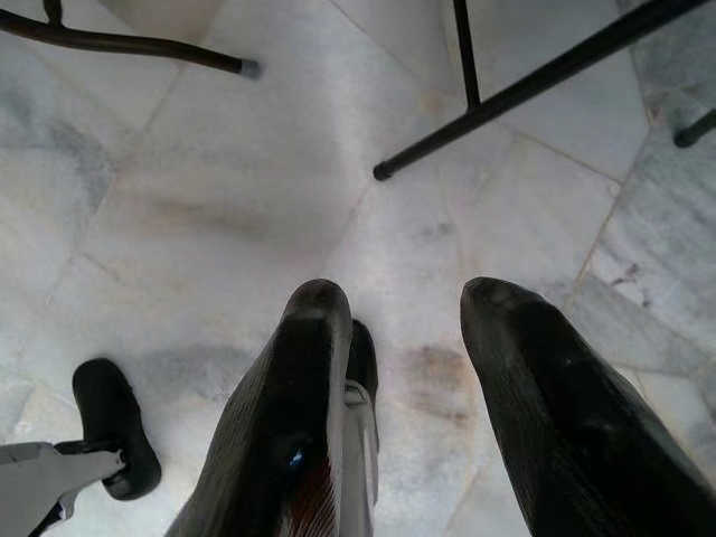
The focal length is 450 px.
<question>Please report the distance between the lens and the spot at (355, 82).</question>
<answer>I'd estimate 66 cm.</answer>
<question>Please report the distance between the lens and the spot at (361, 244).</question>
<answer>I'd estimate 64 cm.</answer>
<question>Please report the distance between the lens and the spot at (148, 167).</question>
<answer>I'd estimate 66 cm.</answer>
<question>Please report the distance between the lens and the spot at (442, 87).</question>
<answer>I'd estimate 65 cm.</answer>
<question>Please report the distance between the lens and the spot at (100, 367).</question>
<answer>I'd estimate 62 cm.</answer>
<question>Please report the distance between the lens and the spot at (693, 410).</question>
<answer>I'd estimate 64 cm.</answer>
